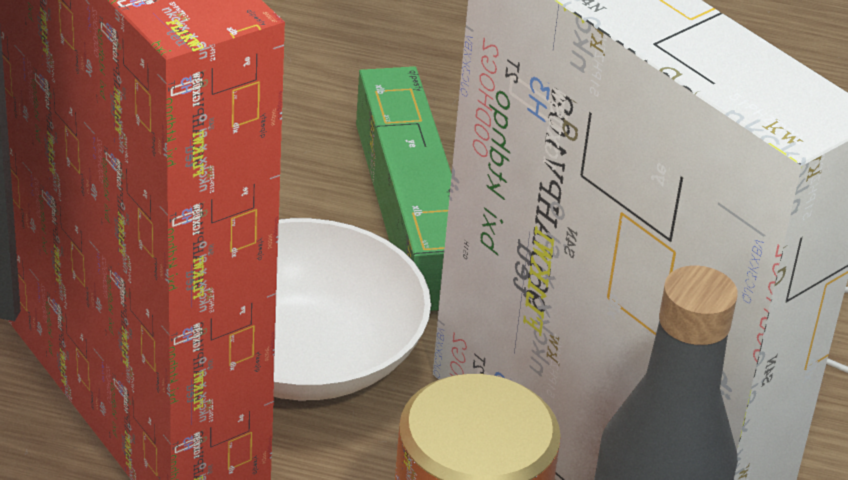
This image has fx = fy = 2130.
how far away is the box seen at (406, 167) from the camera in this shot
A rough figure will do.
1.23m
Along the viewing direction, how far away is the point at (618, 215)? A rough figure will do.
0.98m
Please verify whether the lens is less than 2m from the point at (463, 358). (yes/no)
yes
What depth does the camera see the point at (152, 66) at? A rough figure will do.
0.89m
